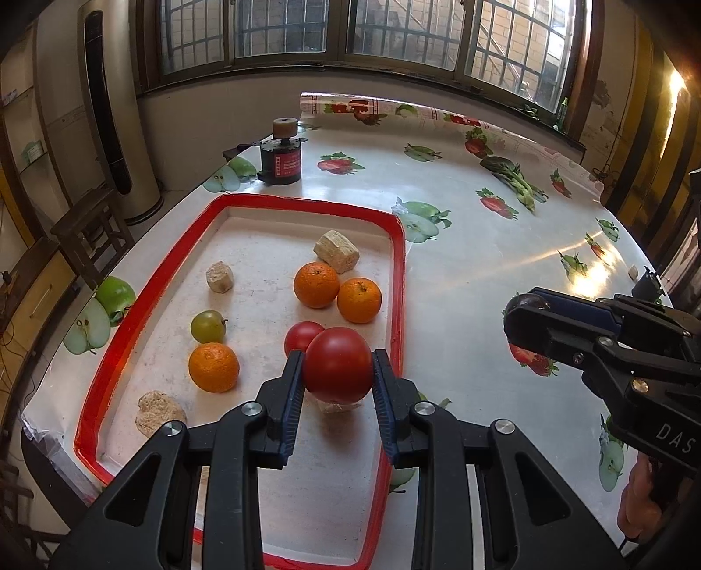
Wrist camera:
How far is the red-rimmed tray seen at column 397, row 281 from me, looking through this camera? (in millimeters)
Approximately 224 millimetres.
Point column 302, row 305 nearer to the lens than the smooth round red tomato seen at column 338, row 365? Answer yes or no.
no
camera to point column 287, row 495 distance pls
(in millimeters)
The camera is 128 millimetres from point column 287, row 495.
